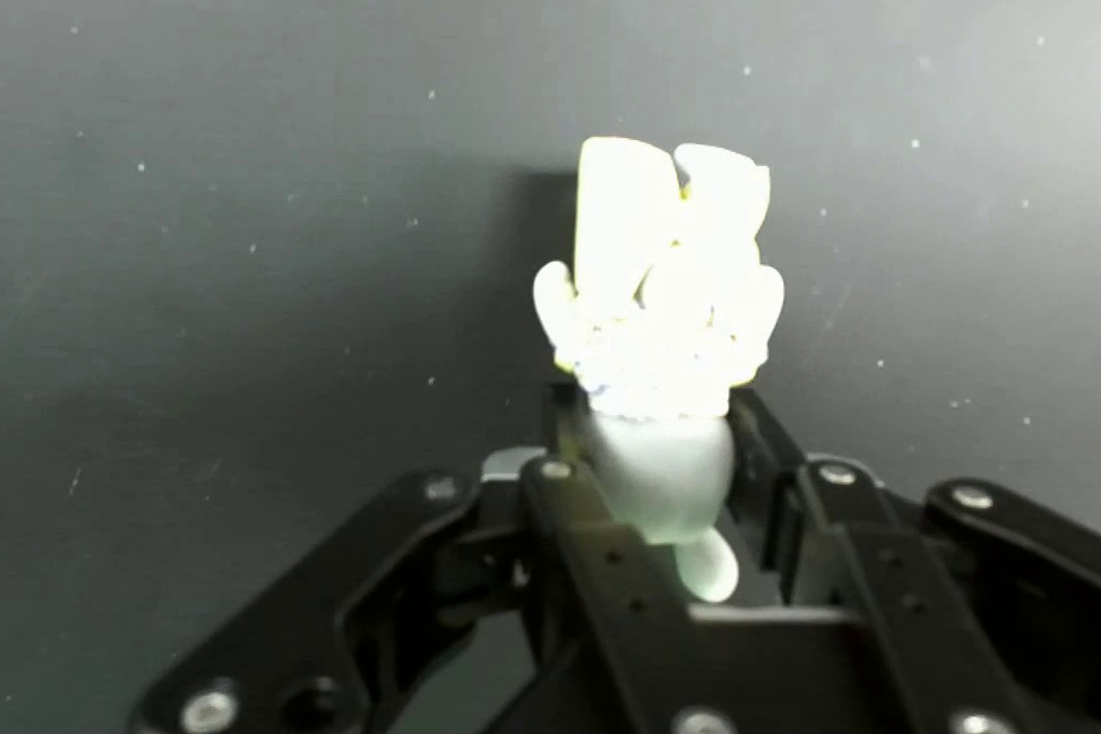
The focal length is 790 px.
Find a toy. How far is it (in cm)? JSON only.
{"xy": [663, 292], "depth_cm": 15.4}
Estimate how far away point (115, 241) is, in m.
0.182
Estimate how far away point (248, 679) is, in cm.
8.2
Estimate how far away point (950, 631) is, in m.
0.084
